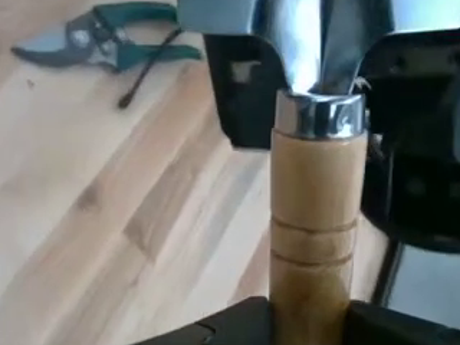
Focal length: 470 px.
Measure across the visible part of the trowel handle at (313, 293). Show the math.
True size ≈ 1.6 cm
Edge pixels: (270, 292), (348, 294)
Size in pixels = √((348 − 270)² + (294 − 292)²) = 78 px
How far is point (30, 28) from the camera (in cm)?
33.0
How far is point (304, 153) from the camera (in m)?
0.09
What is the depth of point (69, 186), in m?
0.34
